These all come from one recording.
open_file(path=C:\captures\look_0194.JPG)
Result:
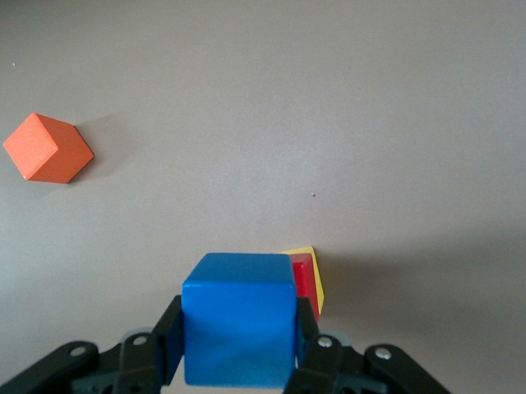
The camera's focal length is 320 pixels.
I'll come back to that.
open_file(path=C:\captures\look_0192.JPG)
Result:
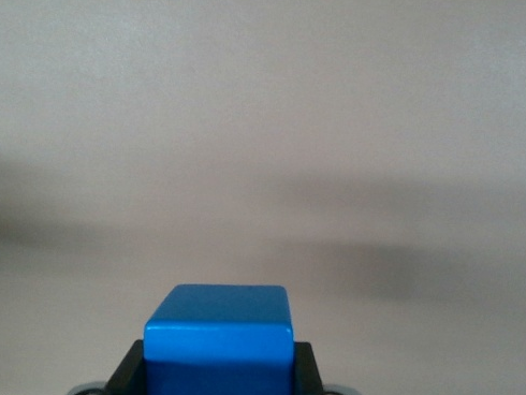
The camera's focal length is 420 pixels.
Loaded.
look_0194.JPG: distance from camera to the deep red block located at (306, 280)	0.199 metres
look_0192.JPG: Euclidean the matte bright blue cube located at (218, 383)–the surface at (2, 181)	0.378 metres
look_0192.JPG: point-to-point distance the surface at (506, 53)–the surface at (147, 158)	0.334 metres
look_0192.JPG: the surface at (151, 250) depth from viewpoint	0.418 metres
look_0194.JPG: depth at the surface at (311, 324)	0.128 metres
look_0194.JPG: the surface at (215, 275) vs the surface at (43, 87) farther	the surface at (43, 87)
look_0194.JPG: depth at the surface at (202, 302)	0.137 metres
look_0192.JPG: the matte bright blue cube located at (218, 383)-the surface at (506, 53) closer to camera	the matte bright blue cube located at (218, 383)
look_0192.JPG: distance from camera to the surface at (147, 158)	0.398 metres
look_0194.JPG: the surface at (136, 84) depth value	0.349 metres
